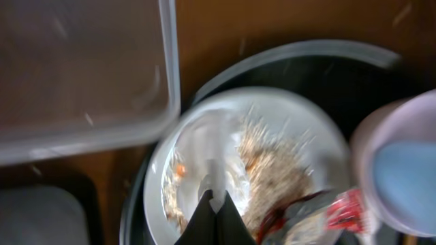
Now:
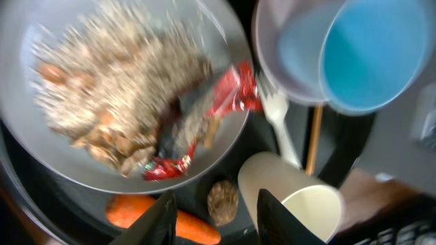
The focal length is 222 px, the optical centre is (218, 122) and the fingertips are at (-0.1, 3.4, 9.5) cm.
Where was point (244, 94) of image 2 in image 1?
[349, 216]
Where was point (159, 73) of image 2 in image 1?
[269, 182]
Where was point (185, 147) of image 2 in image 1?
out of view
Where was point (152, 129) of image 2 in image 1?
[254, 232]
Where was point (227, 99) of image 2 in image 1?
[333, 218]
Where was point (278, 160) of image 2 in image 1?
out of view
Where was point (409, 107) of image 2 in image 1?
out of view
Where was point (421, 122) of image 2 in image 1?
out of view
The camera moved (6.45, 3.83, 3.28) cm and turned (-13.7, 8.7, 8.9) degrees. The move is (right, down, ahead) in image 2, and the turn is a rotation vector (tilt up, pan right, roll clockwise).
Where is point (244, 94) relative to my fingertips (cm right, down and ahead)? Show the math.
Match in image 1: (349, 216)
Lens distortion: small
Corrected for the turn = (349, 216) rotated by (13.7, -8.7, -8.9) degrees = (309, 138)
Shift in x = 309 - 244 = 65 px
Pixels from centre = 309 - 218 = 91 px
Depth = (focal length * move right - pixels from centre * move ahead) / shift = (222 * 6.45 - 91 * 3.28) / 65 = (1431.9 - 298.48) / 65 = 1133.42 / 65 = 17.4 cm
Right of the camera = (x - centre x) * depth / focal length = (244 - 218) * 17.4 / 222 = 2.0 cm
Down from the camera = (y - centre y) * depth / focal length = (94 - 122) * 17.4 / 222 = -2.2 cm
Offset = (right, down, depth) - fingertips = (2.0, -2.2, 17.4) - (-0.1, 3.4, 9.5) = (2.1, -5.6, 7.9) cm
Between the fingers? no
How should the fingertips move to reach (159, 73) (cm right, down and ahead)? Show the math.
Match in image 1: (269, 182)
Lens distortion: small
Corrected for the turn = (269, 182) rotated by (13.7, -8.7, -8.9) degrees = (238, 121)
Shift in x = 238 - 159 = 79 px
Pixels from centre = 238 - 218 = 20 px
Depth = (focal length * move right - pixels from centre * move ahead) / shift = (222 * 6.45 - 20 * 3.28) / 79 = (1431.9 - 65.6) / 79 = 1366.3 / 79 = 17.3 cm
Right of the camera = (x - centre x) * depth / focal length = (159 - 218) * 17.3 / 222 = -4.6 cm
Down from the camera = (y - centre y) * depth / focal length = (73 - 122) * 17.3 / 222 = -3.8 cm
Offset = (right, down, depth) - fingertips = (-4.6, -3.8, 17.3) - (-0.1, 3.4, 9.5) = (-4.5, -7.2, 7.8) cm
Between the fingers? no
